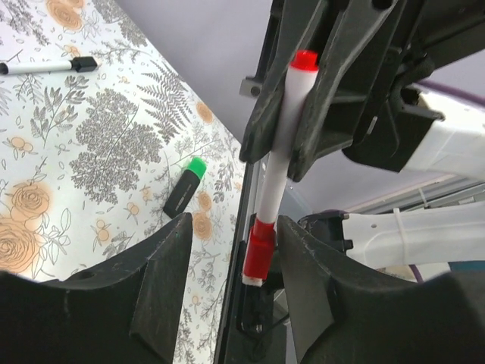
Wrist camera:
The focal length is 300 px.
1. What's the along-axis gap between the gripper tips and the teal cap seen at x=198, y=166?
About 20.2 cm along the axis.
2. Fingertips: closer than 20 cm to the white pen seen at x=79, y=64? (yes/no)
no
3. right of the claw: the teal cap seen at x=198, y=166? (yes/no)
no
